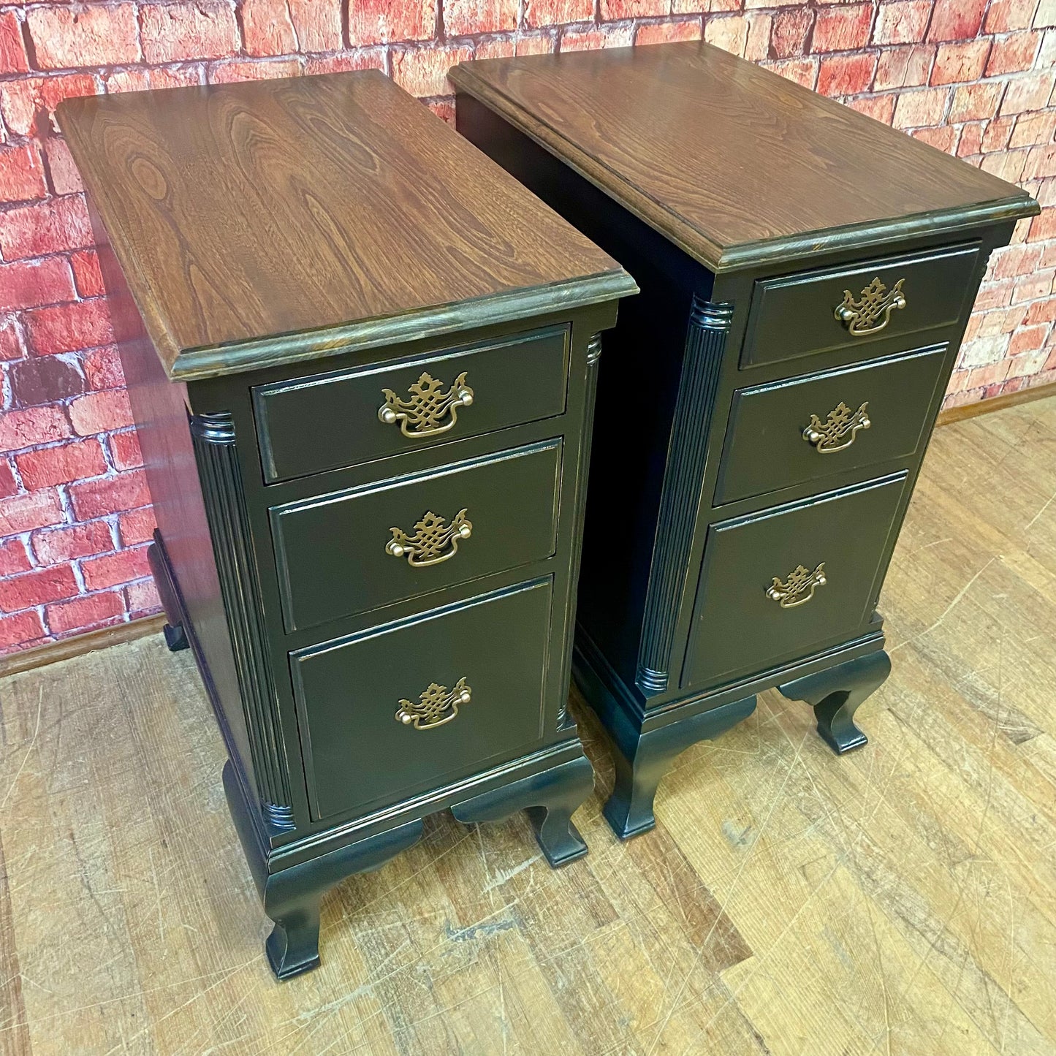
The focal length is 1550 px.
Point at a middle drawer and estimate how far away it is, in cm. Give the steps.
Pixel: (415, 533)
Edge pixels: (280, 576), (557, 489)
Size in pixels = √((557 - 280)² + (576 - 489)²) = 290 px
True size ≈ 23.7 cm
Depth = focal length × true size / size in pixels = 1550 × 23.7 / 290 = 126.7 cm
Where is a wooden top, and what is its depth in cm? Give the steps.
Pixel: (734, 151)
Edge pixels: (451, 75), (1034, 210)
Size in pixels = √((1034 - 451)² + (210 - 75)²) = 598 px
True size ≈ 54.6 cm
Depth = focal length × true size / size in pixels = 1550 × 54.6 / 598 = 141.5 cm
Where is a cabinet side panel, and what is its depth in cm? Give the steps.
Pixel: (177, 490)
Edge pixels: (96, 215), (248, 773)
Size in pixels = √((248 - 96)² + (773 - 215)²) = 578 px
True size ≈ 52.8 cm
Depth = focal length × true size / size in pixels = 1550 × 52.8 / 578 = 141.6 cm
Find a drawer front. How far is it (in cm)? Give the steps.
Pixel: (408, 403)
Edge pixels: (260, 437), (566, 367)
Size in pixels = √((566 - 260)² + (437 - 367)²) = 314 px
True size ≈ 24.3 cm
Depth = focal length × true size / size in pixels = 1550 × 24.3 / 314 = 120.0 cm
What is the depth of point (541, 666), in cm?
143.2
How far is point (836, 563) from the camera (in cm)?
154.3
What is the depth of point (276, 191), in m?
1.32
